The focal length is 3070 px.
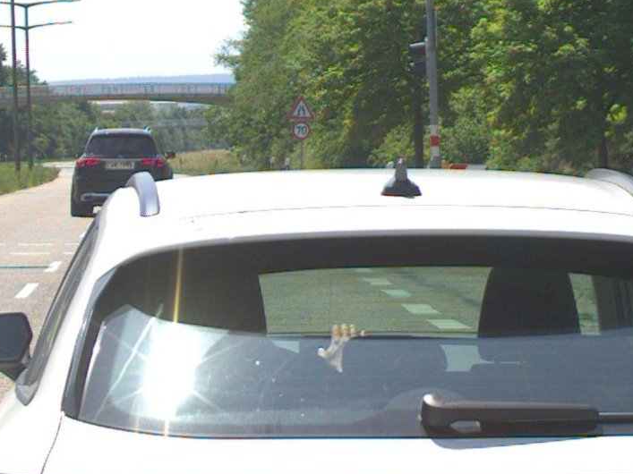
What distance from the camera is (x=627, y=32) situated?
211 feet

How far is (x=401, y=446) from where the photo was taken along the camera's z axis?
483 centimetres

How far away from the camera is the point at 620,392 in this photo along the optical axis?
511 centimetres

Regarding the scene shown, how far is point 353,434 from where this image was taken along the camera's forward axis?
4827 mm

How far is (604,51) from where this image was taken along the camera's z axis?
208 ft

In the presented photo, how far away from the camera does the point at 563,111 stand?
6502cm

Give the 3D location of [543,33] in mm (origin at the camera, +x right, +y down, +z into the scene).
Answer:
(4774, -4250, 64443)

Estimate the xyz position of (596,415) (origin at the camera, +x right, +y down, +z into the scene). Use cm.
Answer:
(46, 29, 508)

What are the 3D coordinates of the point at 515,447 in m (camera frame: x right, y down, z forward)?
(0.31, 0.33, 4.88)

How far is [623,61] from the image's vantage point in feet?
209

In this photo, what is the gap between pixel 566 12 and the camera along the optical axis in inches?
2550

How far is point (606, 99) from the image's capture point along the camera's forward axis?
67.7 meters

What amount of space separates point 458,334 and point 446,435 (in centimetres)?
33
